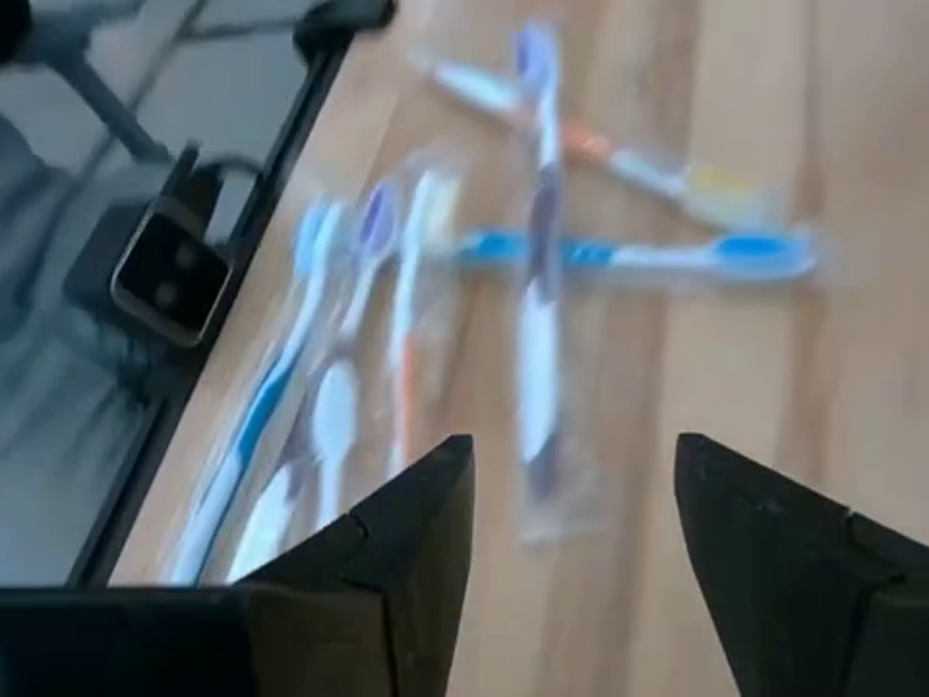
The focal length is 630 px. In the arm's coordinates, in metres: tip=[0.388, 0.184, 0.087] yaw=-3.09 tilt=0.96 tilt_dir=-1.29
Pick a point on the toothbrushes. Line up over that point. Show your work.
Toothbrushes: pixel (539, 252)
Spot straight below the gripper: (638, 565)
Gap right in the picture ≈ -0.024 m
Gap up in the picture ≈ 0.113 m
Picture right, in the arm's axes = (cos(yaw), sin(yaw)) = (cos(-3.09), sin(-3.09)) = (-0.999, -0.052)
Picture up, in the arm's axes = (-sin(yaw), cos(yaw)) = (0.052, -0.999)
Move = gap right * picture right + gap up * picture up = -0.024 * (-0.999, -0.052) + 0.113 * (0.052, -0.999) = (0.030, -0.112) m
Target = tip + move = (0.388, 0.184) + (0.030, -0.112) = (0.418, 0.072) m
Distance to move = sqrt(0.030^2 + (-0.112)^2) = 0.116 m
Lined up to begin with (within 0.02 m)? 0.116 >= 0.02, so no
